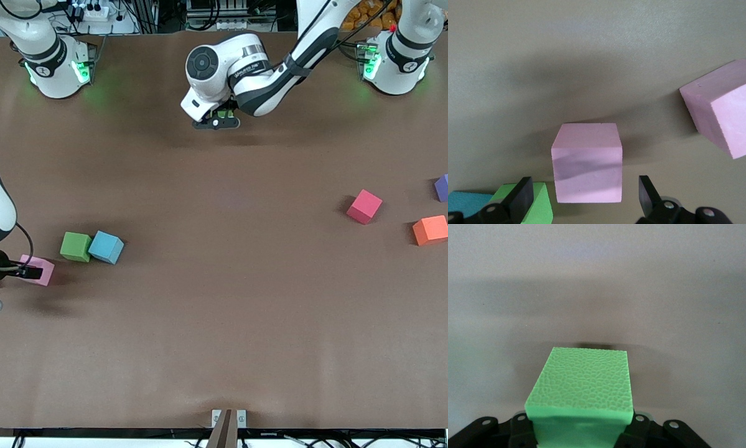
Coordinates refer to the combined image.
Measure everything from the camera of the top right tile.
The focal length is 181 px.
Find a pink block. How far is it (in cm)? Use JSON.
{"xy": [587, 161], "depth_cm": 15.9}
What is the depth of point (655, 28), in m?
0.176
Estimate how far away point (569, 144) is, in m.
0.164
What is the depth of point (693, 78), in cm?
19.1
